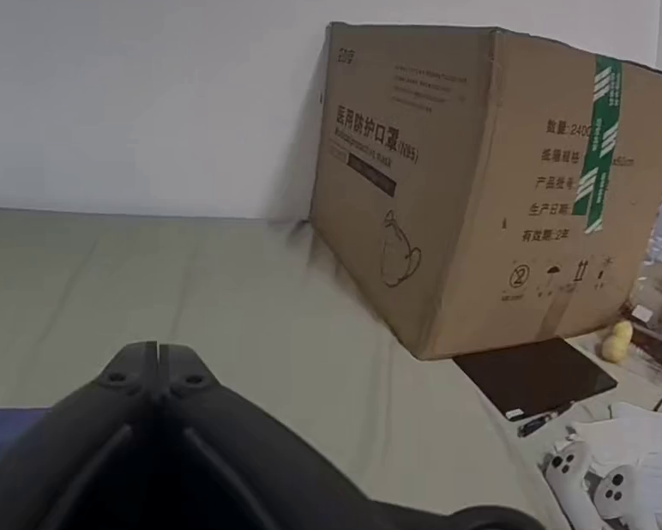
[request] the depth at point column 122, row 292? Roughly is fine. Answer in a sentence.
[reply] The distance from the camera to point column 122, row 292 is 77 centimetres.
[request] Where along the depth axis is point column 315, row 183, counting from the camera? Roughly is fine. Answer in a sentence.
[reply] From the look of it, point column 315, row 183 is 124 centimetres from the camera.
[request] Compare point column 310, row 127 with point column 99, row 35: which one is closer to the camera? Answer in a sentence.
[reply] Weighing point column 310, row 127 against point column 99, row 35 for camera distance, the nearer is point column 99, row 35.
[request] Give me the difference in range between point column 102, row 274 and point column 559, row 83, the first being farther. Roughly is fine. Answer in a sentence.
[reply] From the camera, point column 102, row 274 is more distant than point column 559, row 83 by 14 centimetres.
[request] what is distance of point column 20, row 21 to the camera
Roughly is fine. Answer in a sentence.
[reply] The estimated depth of point column 20, row 21 from the camera is 81 centimetres.
